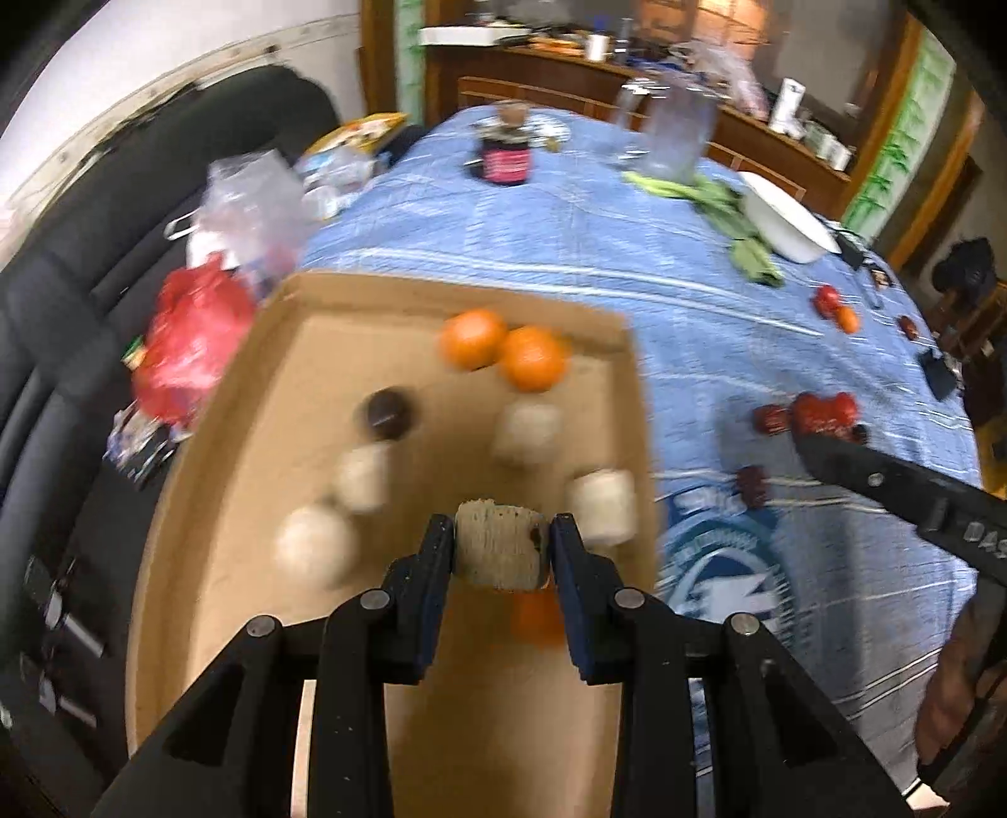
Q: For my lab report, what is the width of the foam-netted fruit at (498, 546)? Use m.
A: About 0.026 meters, judging by the image.
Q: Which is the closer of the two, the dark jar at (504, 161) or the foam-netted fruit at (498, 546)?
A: Going with the foam-netted fruit.
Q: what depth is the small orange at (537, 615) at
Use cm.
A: Depth: 13.7 centimeters.
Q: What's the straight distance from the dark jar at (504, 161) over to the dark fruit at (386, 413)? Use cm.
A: It comes to 29.0 centimeters.
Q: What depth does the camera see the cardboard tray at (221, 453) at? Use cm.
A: The cardboard tray at (221, 453) sits about 15.4 centimeters away.
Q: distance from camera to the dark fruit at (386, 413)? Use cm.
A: Roughly 17.1 centimeters.
